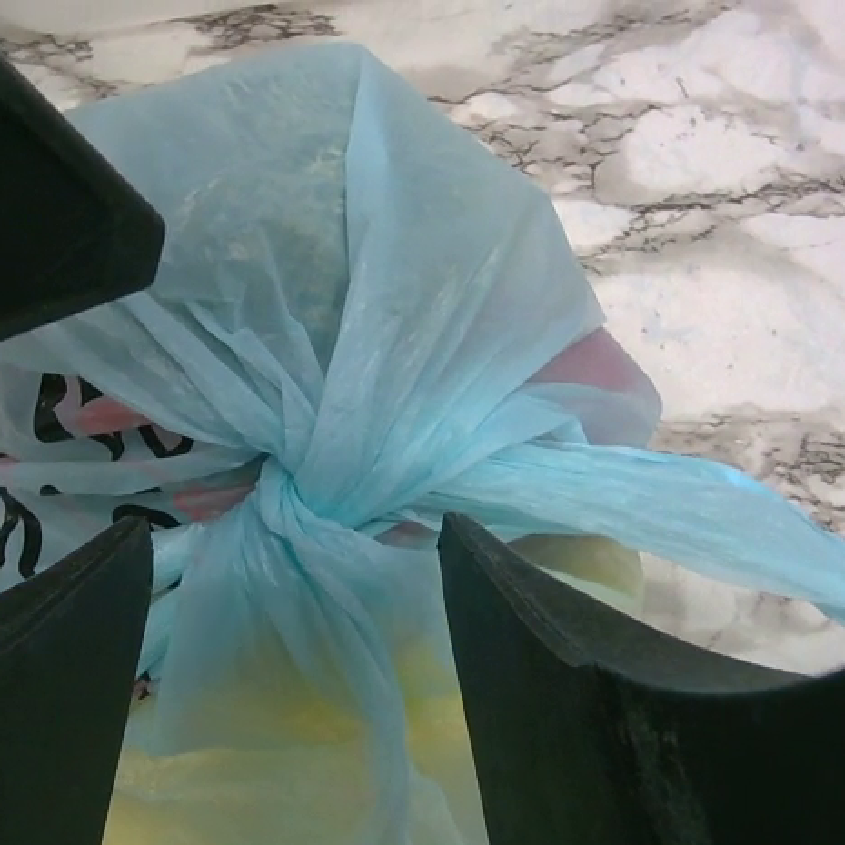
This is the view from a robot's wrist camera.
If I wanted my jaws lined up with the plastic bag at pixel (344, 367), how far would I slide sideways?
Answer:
In the left-right direction, the plastic bag at pixel (344, 367) is displaced from the claw by 1.1 cm to the right.
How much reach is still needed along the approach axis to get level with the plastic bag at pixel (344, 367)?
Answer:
Moving straight along its axis, the tool tip reaches the level of the plastic bag at pixel (344, 367) after 2.8 cm.
